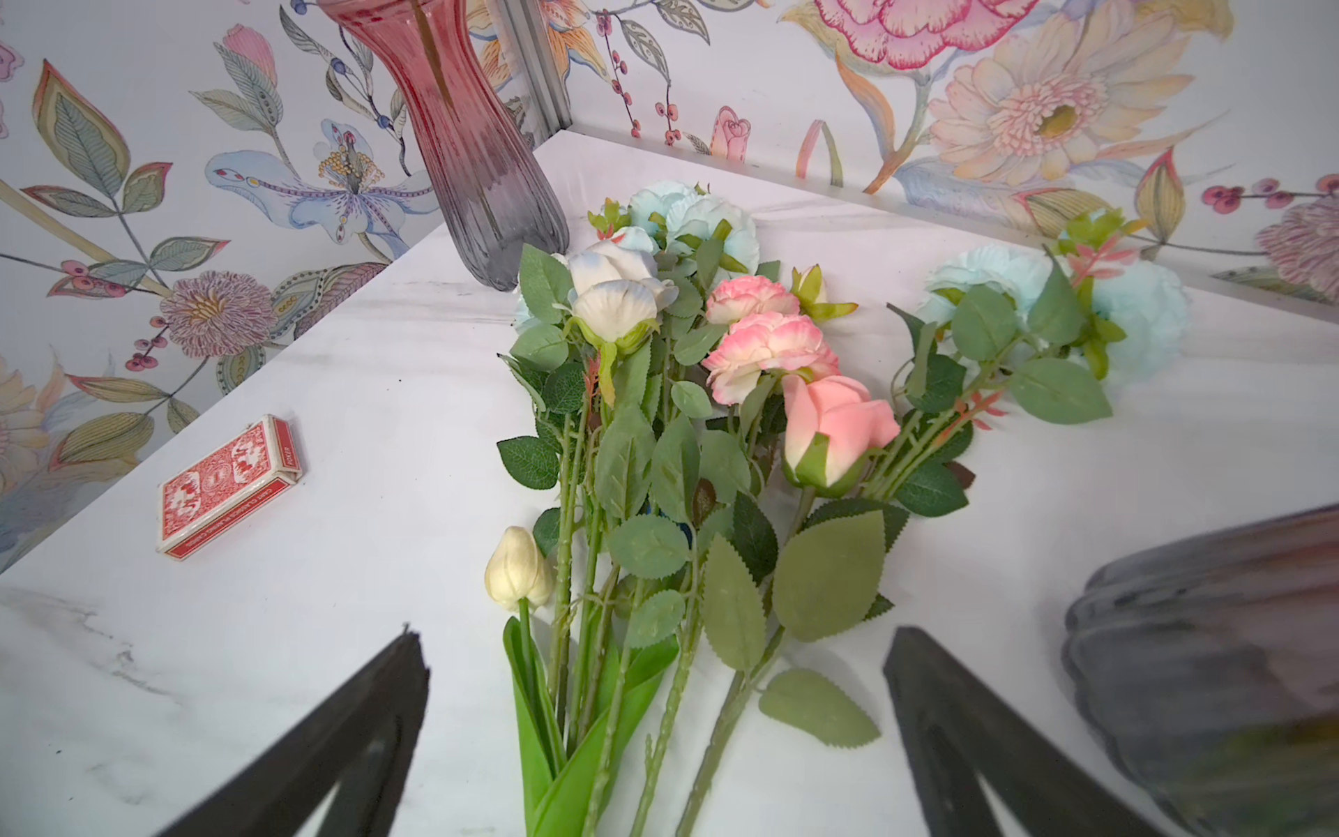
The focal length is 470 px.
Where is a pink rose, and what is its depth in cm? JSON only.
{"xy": [769, 341], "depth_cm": 25.7}
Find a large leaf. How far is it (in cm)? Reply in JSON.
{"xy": [802, 699], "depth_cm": 21.3}
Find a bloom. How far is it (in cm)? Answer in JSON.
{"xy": [216, 309], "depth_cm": 46.8}
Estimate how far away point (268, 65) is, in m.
0.420
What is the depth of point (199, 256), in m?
0.444
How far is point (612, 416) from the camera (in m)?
0.285
